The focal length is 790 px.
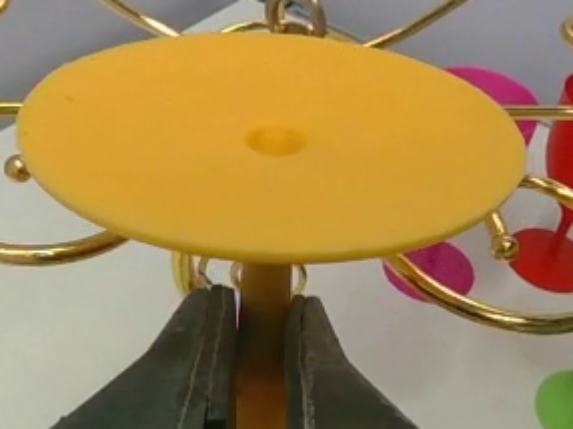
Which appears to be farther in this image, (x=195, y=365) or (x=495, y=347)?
(x=495, y=347)

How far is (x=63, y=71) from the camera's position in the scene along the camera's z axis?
0.430 ft

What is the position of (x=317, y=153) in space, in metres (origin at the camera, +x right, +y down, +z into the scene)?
(0.005, -0.009, 0.114)

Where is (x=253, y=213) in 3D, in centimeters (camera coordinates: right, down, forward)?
(-0.4, 0.0, 10.0)

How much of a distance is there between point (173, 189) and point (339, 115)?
0.112 feet

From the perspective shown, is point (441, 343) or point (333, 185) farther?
point (441, 343)

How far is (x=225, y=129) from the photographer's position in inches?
4.65

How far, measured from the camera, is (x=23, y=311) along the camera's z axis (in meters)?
0.562

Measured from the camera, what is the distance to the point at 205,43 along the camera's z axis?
14.4 centimetres

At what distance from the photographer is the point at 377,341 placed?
577 mm

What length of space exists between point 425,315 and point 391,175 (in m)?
0.506

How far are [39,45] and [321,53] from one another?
0.659 metres

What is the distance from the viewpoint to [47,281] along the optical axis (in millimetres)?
583

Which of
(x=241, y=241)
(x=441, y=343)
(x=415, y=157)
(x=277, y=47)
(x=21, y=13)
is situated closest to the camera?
(x=241, y=241)

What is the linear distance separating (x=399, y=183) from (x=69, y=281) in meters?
0.512

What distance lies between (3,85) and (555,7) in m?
0.561

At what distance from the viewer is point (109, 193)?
0.101 meters

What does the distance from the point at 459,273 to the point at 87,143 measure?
0.551 meters

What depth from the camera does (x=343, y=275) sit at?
2.045 ft

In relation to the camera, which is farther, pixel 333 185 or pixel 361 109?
pixel 361 109

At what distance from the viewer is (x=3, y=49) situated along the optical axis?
0.710m

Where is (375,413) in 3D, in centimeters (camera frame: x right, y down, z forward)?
(1.0, 2.2, 8.7)

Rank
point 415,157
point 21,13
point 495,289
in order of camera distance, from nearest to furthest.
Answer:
point 415,157 → point 495,289 → point 21,13
